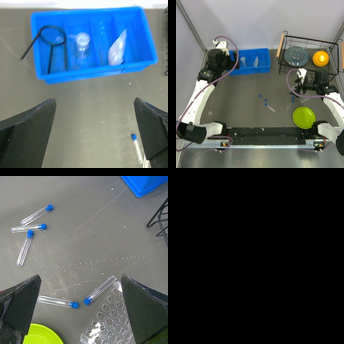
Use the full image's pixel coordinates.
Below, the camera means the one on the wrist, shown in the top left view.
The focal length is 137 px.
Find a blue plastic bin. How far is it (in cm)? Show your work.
Location: (148, 41)
Edge pixels: (85, 9), (90, 77)
Apparent size = √((90 - 85)² + (77 - 9)²) = 68 px
Actual size ≈ 20.9 cm
Depth = focal length · actual size / apparent size = 137 · 20.9 / 68 = 42.1 cm
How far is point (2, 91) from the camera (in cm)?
41.2
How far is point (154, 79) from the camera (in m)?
0.48
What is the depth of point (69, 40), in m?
0.47
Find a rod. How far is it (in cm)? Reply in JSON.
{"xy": [54, 36], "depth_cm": 46.4}
